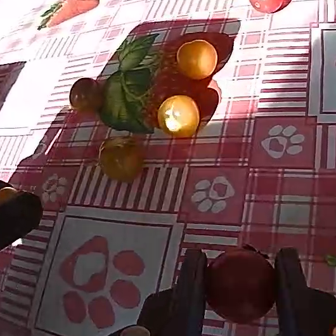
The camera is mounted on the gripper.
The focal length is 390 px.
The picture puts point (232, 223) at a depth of 16.2 cm.
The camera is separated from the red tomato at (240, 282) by 10.4 cm.
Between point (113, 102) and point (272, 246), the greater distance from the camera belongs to point (113, 102).
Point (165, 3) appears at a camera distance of 27.2 cm.
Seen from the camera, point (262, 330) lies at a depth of 13.5 cm.
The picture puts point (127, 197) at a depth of 19.3 cm.
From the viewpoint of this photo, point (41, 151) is 23.9 cm away.
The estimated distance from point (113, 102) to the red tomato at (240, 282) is 15.8 cm.
